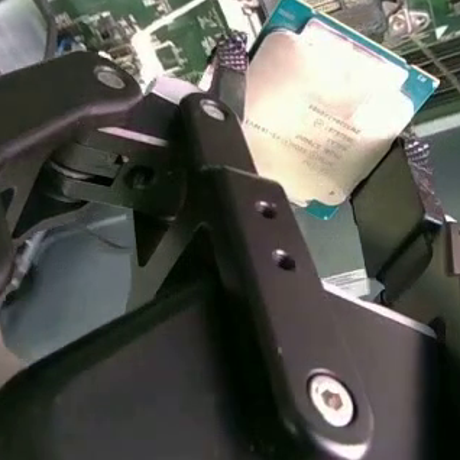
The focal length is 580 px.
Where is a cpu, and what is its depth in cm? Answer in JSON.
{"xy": [333, 113], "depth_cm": 14.4}
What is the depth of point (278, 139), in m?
0.15
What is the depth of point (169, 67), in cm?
32.5
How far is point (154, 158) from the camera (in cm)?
10.4
